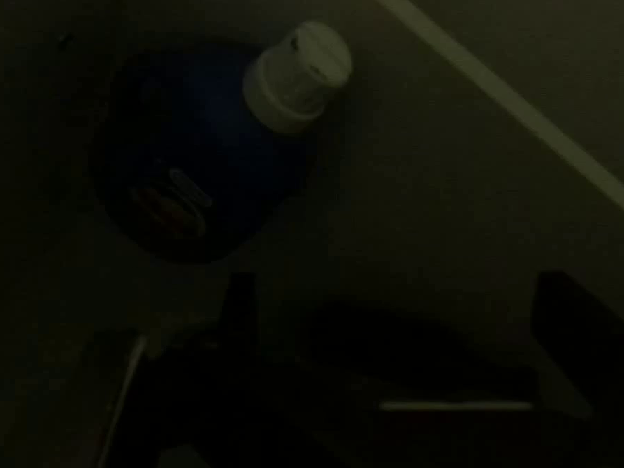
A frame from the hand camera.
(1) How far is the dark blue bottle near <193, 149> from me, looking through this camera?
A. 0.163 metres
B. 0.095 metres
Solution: A. 0.163 metres
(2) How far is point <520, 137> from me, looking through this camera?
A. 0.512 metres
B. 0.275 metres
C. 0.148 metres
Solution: C. 0.148 metres
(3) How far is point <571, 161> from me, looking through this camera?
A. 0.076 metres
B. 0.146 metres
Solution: B. 0.146 metres
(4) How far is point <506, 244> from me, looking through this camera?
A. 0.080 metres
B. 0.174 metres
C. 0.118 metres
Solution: B. 0.174 metres
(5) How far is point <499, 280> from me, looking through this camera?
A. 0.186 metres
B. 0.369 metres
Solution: A. 0.186 metres
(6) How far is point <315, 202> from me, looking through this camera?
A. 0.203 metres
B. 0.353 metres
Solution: A. 0.203 metres
